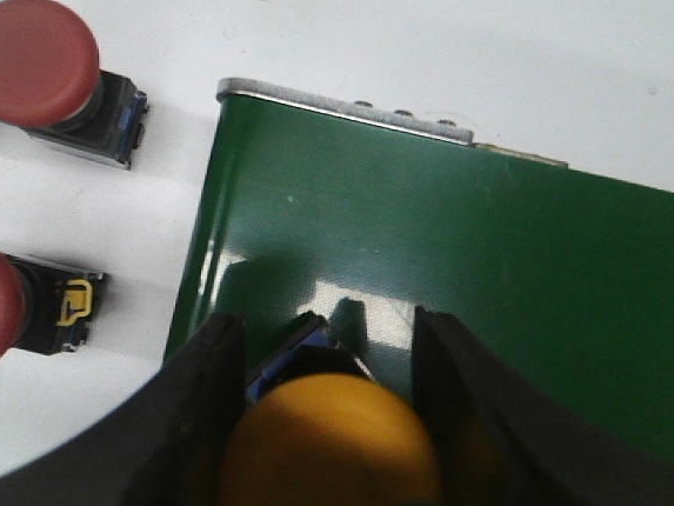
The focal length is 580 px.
estimated 3D distance, the spot at (252, 213) to the spot at (34, 177) (cm): 11.5
depth of the spot at (33, 135) (cm): 20.6
the spot at (531, 258) range from camera (cm): 18.2
the spot at (669, 118) z-depth (cm): 26.7
depth to the spot at (34, 177) (cm): 23.1
